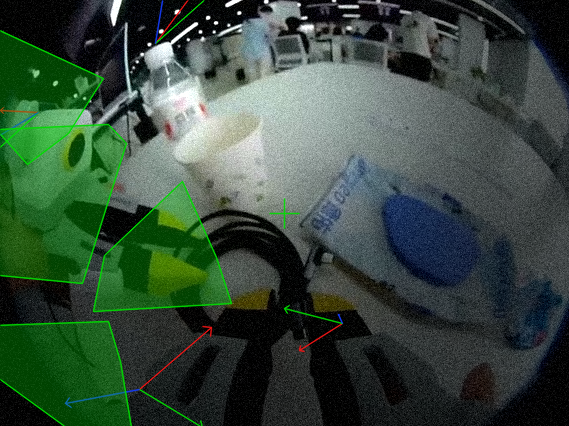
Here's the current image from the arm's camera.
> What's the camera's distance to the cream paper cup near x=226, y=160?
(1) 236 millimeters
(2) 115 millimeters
2
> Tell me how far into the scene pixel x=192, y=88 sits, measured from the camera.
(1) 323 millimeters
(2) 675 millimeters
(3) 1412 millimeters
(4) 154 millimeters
4
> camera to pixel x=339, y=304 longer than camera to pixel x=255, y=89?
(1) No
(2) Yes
1
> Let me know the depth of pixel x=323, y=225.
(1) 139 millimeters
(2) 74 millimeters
1
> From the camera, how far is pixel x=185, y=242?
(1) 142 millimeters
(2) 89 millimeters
1
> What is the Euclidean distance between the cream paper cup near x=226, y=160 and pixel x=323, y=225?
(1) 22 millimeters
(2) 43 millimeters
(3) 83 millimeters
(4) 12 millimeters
3
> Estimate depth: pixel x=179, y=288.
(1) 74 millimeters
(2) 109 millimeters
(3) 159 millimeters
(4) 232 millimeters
2
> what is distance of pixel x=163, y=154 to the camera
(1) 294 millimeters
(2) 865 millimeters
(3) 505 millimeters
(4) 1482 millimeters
1
